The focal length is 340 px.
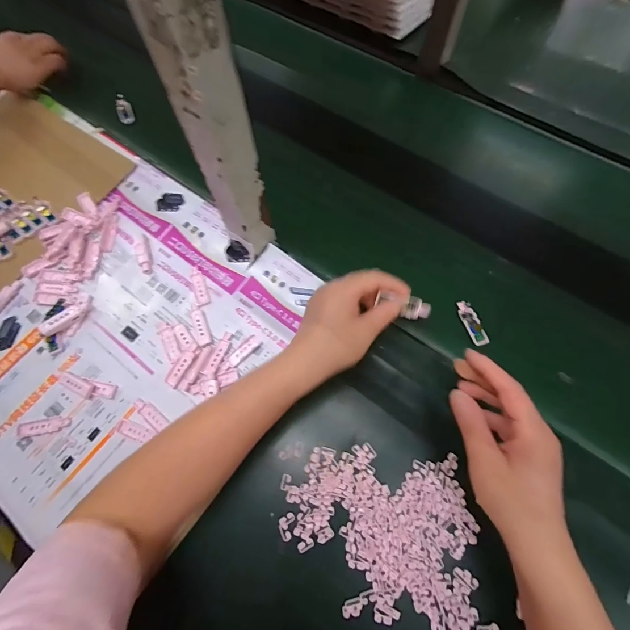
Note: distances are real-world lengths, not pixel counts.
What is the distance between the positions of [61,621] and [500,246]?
608mm

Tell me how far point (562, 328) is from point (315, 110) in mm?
434

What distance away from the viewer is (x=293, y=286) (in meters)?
0.422

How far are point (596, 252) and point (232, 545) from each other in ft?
1.830

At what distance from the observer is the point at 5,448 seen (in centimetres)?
37.5

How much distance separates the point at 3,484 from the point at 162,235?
0.325m

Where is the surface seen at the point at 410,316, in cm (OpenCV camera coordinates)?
(9.5, 0.1, 34.4)

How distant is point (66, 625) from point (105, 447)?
0.628 ft

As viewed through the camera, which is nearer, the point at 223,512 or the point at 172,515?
the point at 172,515

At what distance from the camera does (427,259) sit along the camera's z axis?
0.505 metres

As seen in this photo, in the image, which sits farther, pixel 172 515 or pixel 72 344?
pixel 72 344

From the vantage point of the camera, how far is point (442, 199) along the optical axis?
0.544 metres

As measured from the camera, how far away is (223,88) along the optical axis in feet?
0.817

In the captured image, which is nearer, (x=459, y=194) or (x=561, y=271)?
(x=561, y=271)

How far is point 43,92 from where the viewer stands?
0.598m

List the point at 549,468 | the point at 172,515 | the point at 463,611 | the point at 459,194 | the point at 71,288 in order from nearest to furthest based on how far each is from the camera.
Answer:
the point at 549,468
the point at 172,515
the point at 463,611
the point at 71,288
the point at 459,194

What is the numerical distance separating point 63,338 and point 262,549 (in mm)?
327

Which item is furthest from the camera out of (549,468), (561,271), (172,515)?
(561,271)

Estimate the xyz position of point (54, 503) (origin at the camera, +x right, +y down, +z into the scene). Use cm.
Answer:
(-26.5, 19.2, 35.1)

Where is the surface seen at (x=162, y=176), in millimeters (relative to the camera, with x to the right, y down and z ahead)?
(-222, -202, 501)

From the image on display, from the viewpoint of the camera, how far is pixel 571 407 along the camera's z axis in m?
0.398

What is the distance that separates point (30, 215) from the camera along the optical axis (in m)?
0.481

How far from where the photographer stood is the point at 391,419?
1.203 feet
